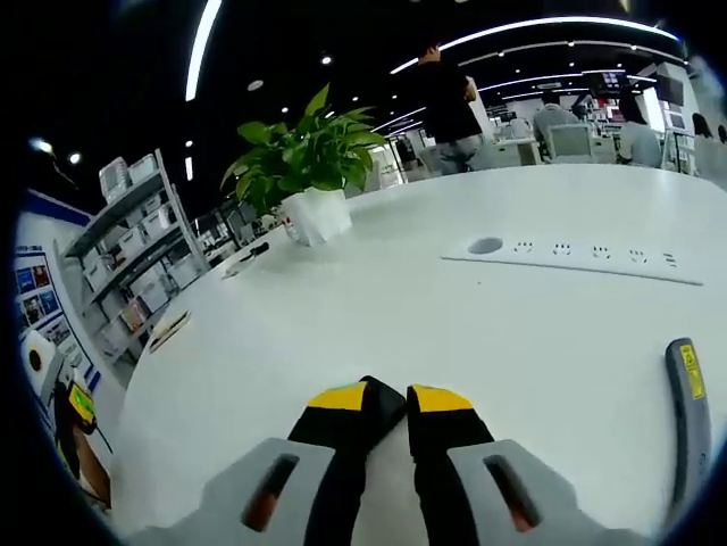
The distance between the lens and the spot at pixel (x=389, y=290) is 9 in.
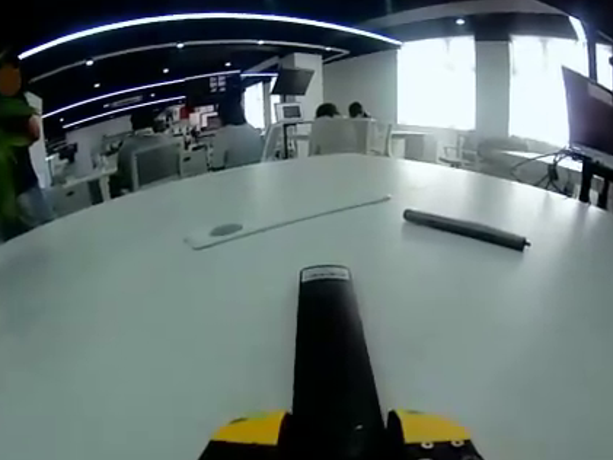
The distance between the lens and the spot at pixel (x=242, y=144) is 96 in.
